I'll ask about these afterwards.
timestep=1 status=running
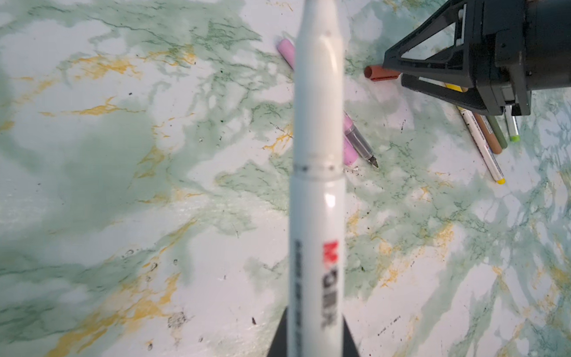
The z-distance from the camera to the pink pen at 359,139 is 23.3 centimetres.
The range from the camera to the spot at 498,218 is 32.8 centimetres.
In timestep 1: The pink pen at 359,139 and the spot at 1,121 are 21.0 centimetres apart.
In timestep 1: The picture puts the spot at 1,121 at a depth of 14.5 centimetres.
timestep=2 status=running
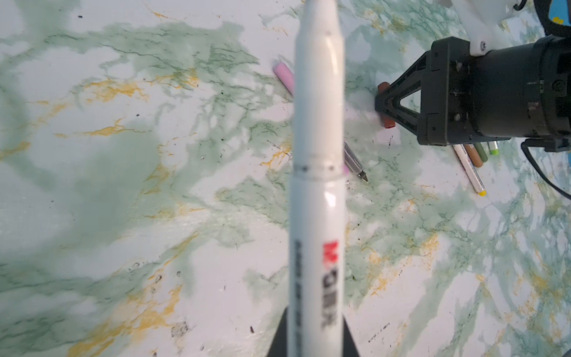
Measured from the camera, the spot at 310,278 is 5.0 centimetres away.
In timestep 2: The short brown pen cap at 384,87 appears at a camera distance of 27.6 centimetres.
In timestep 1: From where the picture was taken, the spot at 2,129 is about 14.5 centimetres away.
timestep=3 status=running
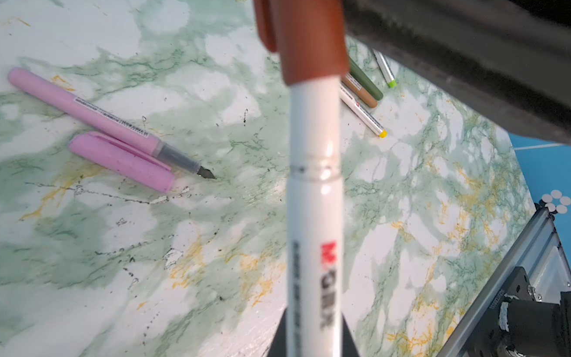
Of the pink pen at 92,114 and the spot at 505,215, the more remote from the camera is the spot at 505,215.
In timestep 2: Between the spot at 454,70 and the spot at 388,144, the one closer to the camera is the spot at 454,70.
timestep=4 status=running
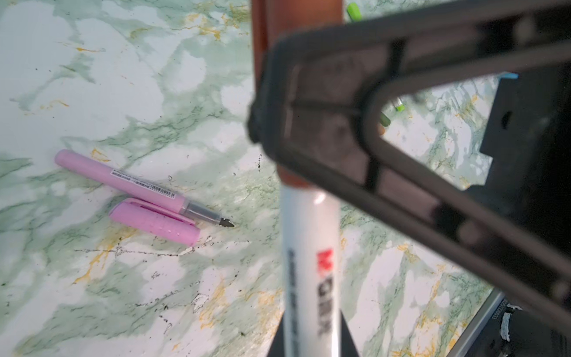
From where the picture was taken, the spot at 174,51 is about 24.2 centimetres away.
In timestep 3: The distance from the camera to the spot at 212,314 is 20.8 centimetres.
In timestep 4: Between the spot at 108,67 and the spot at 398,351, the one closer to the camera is the spot at 108,67.
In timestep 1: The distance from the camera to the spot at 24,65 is 14.9 centimetres.
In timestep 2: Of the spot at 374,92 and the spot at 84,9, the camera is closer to the spot at 84,9.
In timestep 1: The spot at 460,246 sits 29.1 centimetres from the camera.
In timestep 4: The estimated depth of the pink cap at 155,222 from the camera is 21.2 centimetres.
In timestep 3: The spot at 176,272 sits 20.1 centimetres from the camera.
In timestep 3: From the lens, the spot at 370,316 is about 27.8 centimetres away.
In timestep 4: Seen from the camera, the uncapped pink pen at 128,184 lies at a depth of 20.9 centimetres.
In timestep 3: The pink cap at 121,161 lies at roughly 18.4 centimetres from the camera.
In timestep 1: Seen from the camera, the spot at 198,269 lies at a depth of 17.9 centimetres.
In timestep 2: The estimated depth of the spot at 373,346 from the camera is 25.0 centimetres.
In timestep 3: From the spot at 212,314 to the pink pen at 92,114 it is 14.0 centimetres.
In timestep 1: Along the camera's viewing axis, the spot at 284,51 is 20.6 centimetres out.
